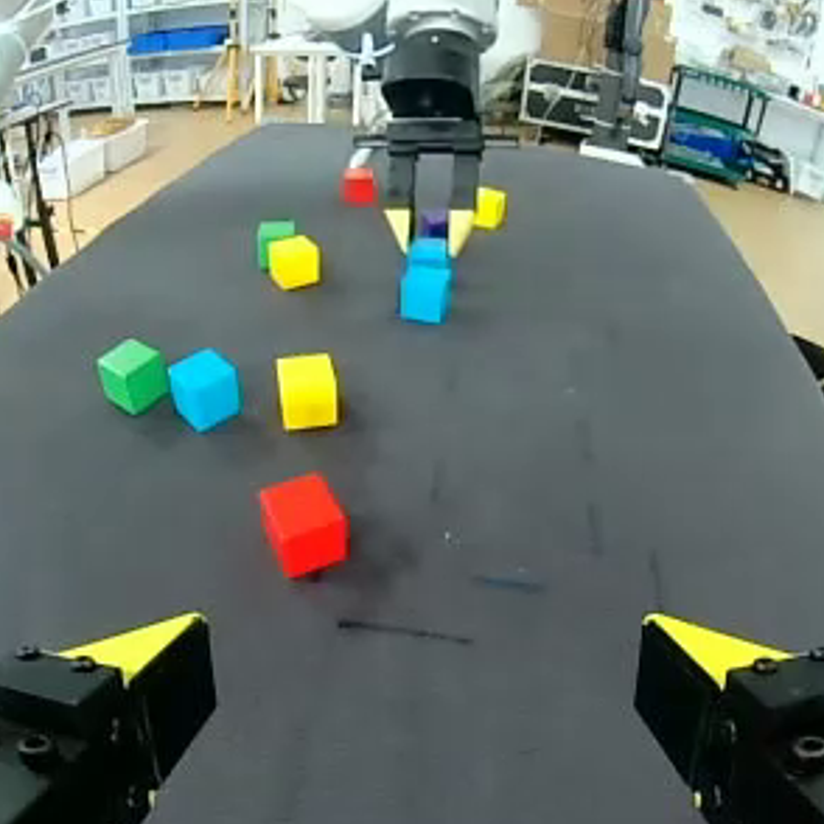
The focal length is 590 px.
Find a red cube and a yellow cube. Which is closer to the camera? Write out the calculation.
Red cube: at (301, 514), depth: about 24.7 cm
Yellow cube: at (306, 379), depth: about 31.7 cm
Depths: 24.7 < 31.7
Closer to the camera: red cube
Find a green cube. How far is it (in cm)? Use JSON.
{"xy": [133, 374], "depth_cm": 30.9}
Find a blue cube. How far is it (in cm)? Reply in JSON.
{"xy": [208, 393], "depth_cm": 30.9}
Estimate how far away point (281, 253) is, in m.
0.430
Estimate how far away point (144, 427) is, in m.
0.317
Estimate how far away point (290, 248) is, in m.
0.435
